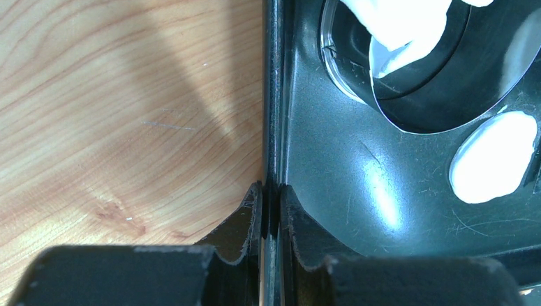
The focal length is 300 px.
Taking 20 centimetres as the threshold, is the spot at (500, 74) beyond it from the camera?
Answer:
No
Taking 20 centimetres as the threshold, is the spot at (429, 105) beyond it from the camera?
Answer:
No
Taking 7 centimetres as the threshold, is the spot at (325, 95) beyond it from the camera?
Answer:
Yes
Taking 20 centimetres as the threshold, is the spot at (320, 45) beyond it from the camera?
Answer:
No
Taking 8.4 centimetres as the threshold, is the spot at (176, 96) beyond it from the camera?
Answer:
Yes
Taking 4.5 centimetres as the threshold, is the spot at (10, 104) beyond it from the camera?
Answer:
Yes
